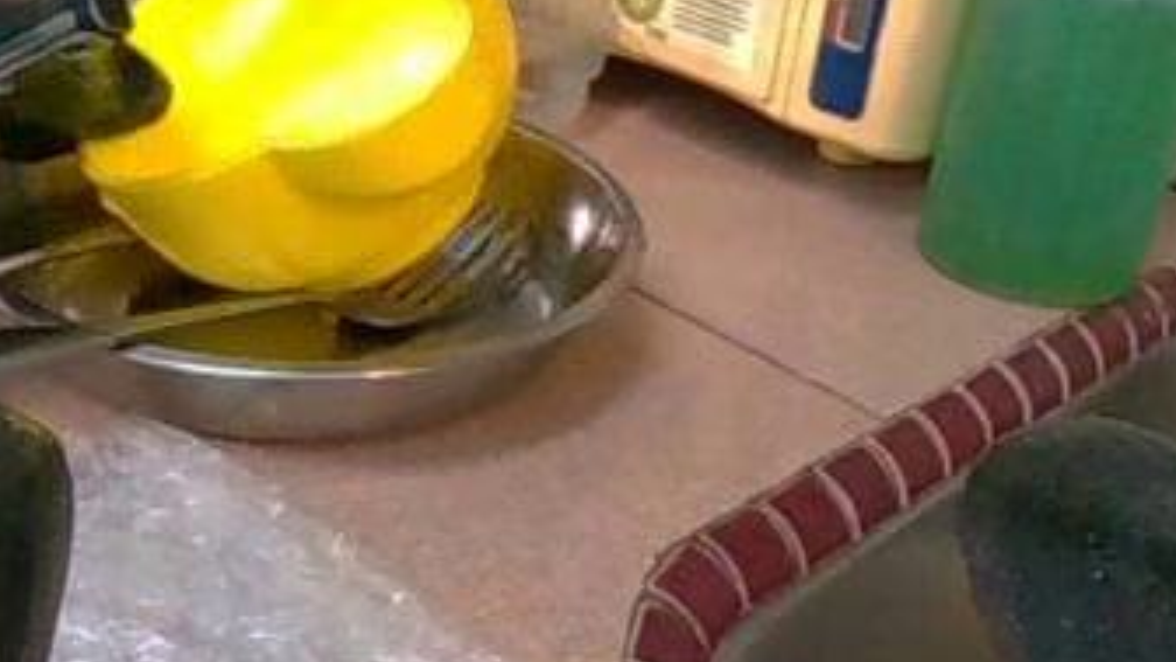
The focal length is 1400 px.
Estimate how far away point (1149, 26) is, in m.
0.327
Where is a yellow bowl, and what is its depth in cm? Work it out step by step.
Position in the image: (334, 54)
Edges: (93, 185), (515, 44)
Size in pixels = sqrt((515 - 93)^2 + (185 - 44)^2) = 445 px
Actual size ≈ 9.2 cm
Distance from the camera = focal length * actual size / size in pixels = 1400 * 9.2 / 445 = 28.9 cm
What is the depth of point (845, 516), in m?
0.295
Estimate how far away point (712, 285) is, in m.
0.367
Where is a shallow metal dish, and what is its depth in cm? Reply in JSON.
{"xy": [288, 376], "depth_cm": 27.1}
